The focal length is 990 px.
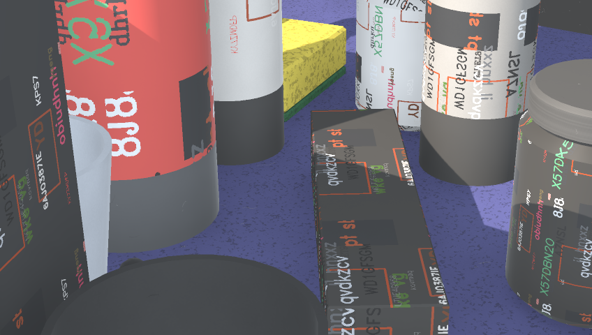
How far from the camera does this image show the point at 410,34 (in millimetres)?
576

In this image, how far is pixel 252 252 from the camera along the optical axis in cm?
48.3

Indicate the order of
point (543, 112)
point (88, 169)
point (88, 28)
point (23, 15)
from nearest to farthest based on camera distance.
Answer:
1. point (23, 15)
2. point (88, 169)
3. point (543, 112)
4. point (88, 28)

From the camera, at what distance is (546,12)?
279.1cm

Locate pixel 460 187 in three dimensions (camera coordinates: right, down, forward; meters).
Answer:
(0.090, 0.011, 0.541)

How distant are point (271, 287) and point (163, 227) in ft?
0.580

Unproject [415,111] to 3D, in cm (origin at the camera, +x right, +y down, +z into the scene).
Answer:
(7.2, -3.4, 59.6)

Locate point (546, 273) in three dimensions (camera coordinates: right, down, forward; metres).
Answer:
(0.105, 0.045, 0.415)

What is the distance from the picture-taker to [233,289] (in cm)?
32.4

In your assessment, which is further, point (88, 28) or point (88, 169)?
point (88, 28)

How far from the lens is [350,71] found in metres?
0.704

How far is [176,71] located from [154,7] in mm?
33

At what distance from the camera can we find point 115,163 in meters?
0.462

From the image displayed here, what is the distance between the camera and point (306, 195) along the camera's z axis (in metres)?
0.536

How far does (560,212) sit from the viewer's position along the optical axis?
40.0 cm

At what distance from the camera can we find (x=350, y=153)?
0.492m

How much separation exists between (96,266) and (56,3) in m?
0.120

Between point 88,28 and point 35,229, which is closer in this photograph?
point 35,229

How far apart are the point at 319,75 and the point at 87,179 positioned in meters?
0.311

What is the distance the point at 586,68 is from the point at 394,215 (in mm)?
103

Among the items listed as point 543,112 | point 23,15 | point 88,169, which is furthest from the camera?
point 543,112

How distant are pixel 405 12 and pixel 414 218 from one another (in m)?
0.178

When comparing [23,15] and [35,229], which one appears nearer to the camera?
[23,15]
